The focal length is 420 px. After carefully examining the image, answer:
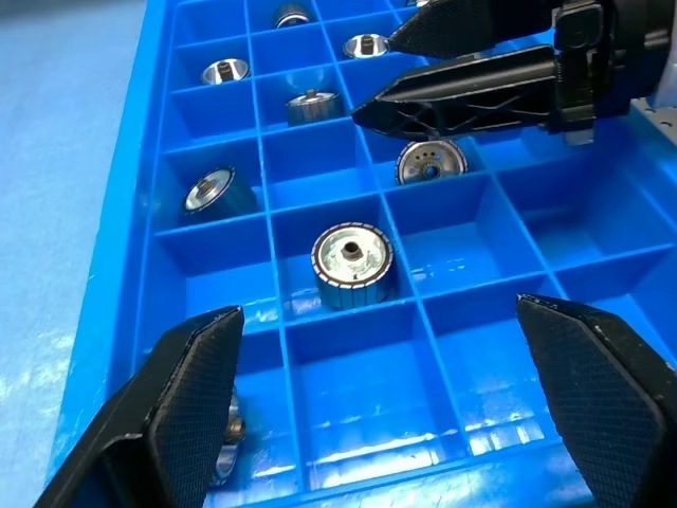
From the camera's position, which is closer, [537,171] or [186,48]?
[537,171]

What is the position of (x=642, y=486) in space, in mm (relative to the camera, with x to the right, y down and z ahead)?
(47, 35, 63)

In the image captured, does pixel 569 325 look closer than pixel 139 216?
Yes

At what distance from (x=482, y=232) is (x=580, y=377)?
13.4cm

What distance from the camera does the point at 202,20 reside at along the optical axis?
0.986 ft

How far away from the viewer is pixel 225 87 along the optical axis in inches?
9.69

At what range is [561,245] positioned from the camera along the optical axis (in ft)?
0.66

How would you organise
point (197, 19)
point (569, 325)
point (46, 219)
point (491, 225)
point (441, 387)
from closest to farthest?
point (569, 325) → point (441, 387) → point (491, 225) → point (46, 219) → point (197, 19)

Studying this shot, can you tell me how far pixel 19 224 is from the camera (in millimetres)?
250

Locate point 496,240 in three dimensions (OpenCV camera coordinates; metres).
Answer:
(0.075, -0.009, 0.192)

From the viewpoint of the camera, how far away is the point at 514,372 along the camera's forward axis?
0.554ft

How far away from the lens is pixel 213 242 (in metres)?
0.19

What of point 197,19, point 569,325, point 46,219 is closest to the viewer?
point 569,325

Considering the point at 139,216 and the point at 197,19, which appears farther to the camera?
the point at 197,19

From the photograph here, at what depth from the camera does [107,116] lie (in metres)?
0.31

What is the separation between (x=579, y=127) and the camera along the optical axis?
0.15 meters

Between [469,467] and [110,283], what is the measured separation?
0.12 meters

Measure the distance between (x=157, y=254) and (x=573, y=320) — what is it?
15.7 cm

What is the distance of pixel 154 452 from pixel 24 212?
0.26 meters

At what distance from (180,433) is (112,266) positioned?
0.10 meters

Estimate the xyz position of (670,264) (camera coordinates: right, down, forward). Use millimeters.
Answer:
(130, 2, 158)

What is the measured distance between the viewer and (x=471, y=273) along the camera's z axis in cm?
19.6

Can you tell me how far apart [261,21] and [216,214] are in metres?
0.19
